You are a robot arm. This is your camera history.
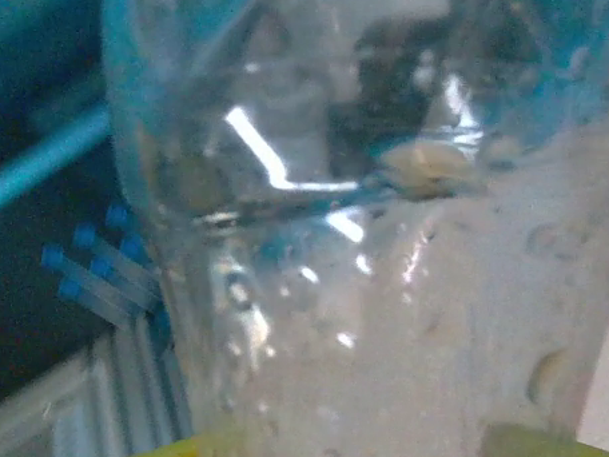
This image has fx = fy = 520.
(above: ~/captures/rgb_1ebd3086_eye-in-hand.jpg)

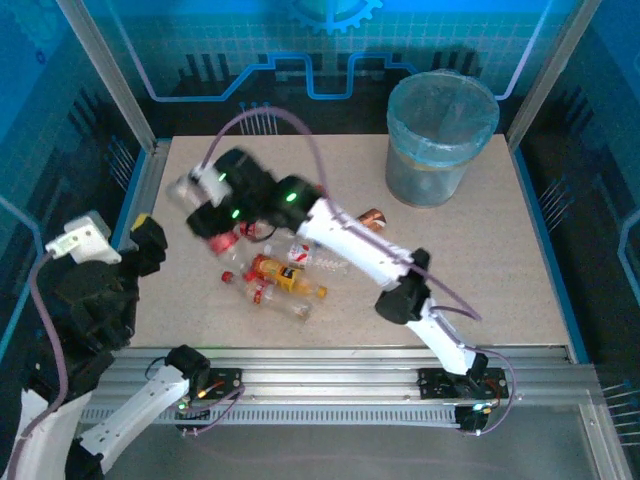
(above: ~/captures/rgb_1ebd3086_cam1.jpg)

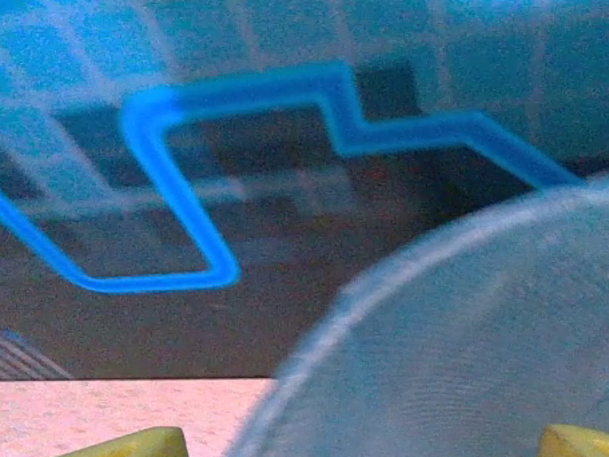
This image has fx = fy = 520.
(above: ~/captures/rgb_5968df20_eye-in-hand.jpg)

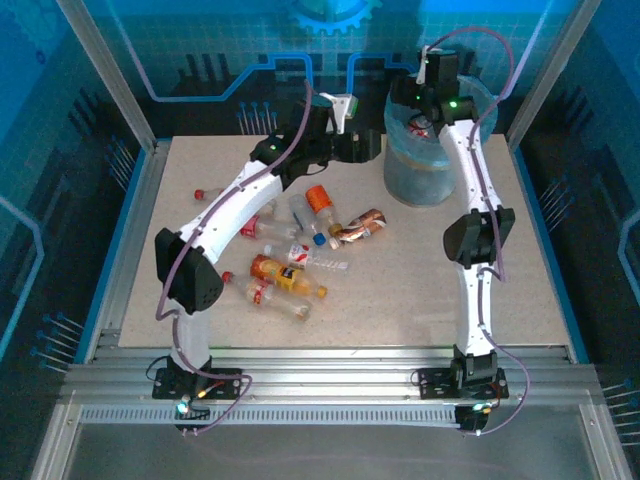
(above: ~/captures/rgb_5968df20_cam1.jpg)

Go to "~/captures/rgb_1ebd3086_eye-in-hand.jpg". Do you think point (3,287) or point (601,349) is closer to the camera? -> Point (601,349) is closest.
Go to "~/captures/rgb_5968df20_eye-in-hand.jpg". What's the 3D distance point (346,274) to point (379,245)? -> roughly 38 millimeters
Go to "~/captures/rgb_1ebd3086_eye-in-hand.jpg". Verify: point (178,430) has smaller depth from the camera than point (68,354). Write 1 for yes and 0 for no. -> 1
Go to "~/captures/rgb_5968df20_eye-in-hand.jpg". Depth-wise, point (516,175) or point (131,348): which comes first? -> I'd say point (516,175).
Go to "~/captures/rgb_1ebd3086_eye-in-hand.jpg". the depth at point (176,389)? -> Looks like 522 millimeters.
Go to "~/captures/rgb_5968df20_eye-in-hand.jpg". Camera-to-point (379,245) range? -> 304 millimeters or so.
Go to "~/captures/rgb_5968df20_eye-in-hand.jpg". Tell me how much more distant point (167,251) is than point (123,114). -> 83 millimeters, approximately.
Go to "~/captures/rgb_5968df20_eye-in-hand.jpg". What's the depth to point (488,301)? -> That's 161 millimeters.
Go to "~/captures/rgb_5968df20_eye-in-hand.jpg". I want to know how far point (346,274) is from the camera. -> Close to 331 millimeters.
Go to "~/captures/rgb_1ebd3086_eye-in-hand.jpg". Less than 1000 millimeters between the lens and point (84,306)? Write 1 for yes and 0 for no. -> 1
